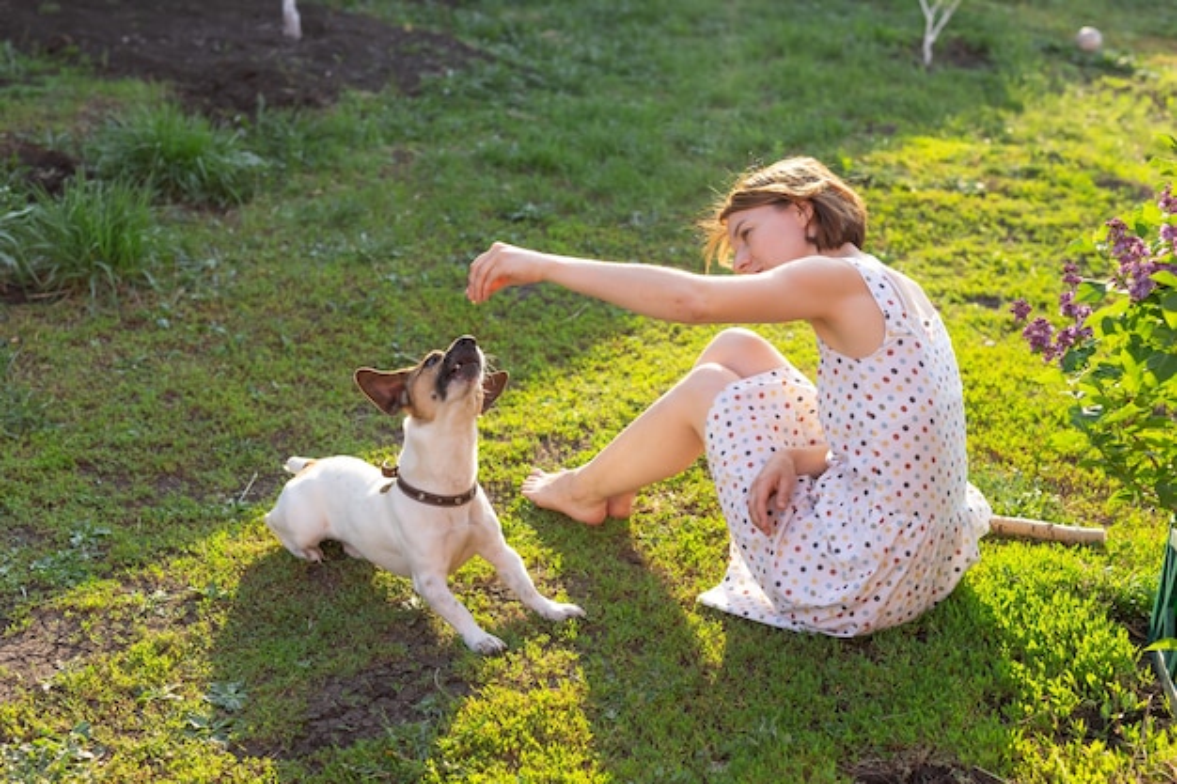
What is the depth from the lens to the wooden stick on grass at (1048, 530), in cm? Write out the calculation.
Edge pixels: (990, 524), (1106, 538)
True size across the view: about 38.4 cm
Size in the image = sqrt((1106 - 990)^2 + (538 - 524)^2) = 117 px
Focal length: about 1290 px
Depth = focal length * true size / size in the image = 1290 * 38.4 / 117 = 423.4 cm
